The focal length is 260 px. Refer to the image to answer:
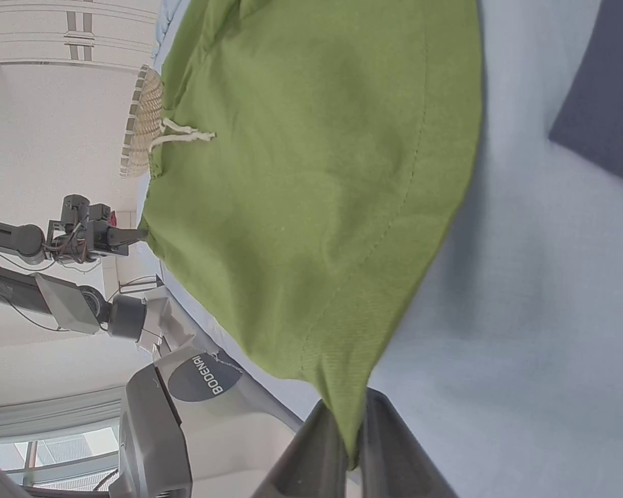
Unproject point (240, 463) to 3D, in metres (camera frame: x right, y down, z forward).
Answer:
(-0.055, 0.153, 0.155)

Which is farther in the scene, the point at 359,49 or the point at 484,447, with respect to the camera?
the point at 359,49

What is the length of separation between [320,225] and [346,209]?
2.3cm

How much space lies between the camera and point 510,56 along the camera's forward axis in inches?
2.33

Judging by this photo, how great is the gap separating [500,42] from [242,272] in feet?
0.559

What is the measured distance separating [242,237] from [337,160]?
0.096m

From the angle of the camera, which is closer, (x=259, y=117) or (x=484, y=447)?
(x=484, y=447)

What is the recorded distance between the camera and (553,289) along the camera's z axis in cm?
5.6

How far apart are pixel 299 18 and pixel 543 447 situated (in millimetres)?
249

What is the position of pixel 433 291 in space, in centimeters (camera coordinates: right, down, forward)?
(4.4, 1.5, 8.7)

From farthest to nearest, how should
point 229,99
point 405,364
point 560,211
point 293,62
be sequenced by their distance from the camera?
1. point 229,99
2. point 293,62
3. point 405,364
4. point 560,211

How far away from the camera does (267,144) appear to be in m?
0.163

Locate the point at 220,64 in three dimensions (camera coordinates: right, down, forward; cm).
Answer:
(-9.2, -17.7, 22.2)

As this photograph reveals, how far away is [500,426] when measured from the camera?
65mm

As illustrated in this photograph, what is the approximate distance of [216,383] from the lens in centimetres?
21.9

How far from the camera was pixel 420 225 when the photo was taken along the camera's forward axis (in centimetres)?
8.0

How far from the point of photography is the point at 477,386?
0.073 m

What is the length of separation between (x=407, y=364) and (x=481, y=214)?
0.065m

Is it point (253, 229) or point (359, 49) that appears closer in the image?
point (359, 49)

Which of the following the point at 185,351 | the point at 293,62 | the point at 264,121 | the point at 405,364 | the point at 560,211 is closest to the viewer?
the point at 560,211

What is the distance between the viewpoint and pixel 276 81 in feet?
0.470

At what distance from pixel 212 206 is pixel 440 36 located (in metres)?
0.203
